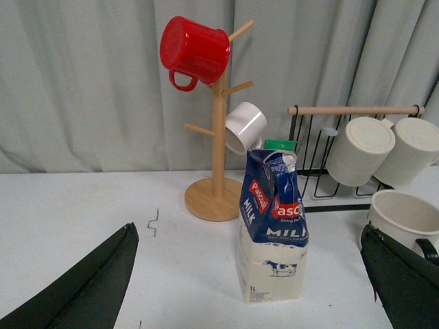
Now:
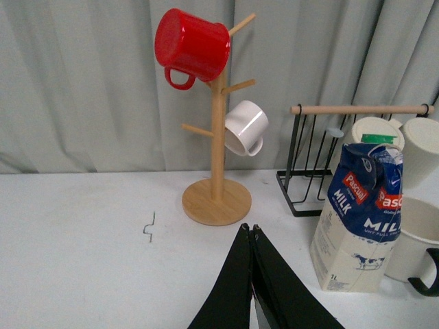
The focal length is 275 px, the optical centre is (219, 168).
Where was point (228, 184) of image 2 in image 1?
[228, 182]
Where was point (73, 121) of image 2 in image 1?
[81, 122]
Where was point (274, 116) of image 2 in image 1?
[273, 116]
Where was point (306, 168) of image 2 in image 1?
[304, 167]
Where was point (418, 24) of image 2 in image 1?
[407, 29]
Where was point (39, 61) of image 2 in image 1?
[50, 65]
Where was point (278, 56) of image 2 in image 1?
[276, 60]
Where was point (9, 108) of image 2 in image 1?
[21, 110]
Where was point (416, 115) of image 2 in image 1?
[408, 115]
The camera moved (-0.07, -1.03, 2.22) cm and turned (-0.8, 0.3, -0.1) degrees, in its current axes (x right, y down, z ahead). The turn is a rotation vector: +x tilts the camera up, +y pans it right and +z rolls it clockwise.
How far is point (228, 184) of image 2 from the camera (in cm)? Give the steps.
Same point in image 1: (228, 182)
Lens distortion: small
Corrected for the turn = (228, 182) rotated by (0.8, -0.3, 0.1) degrees = (227, 178)
Parallax in y = 178 − 184 = -6 px, too small to triangulate
Estimated depth ≈ 53.1 cm
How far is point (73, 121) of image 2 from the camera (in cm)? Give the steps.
Same point in image 1: (81, 122)
Lens distortion: small
Corrected for the turn = (81, 122) rotated by (0.8, -0.3, 0.1) degrees = (79, 118)
Parallax in x = 79 − 73 = 6 px, too small to triangulate
Estimated depth ≈ 49.8 cm
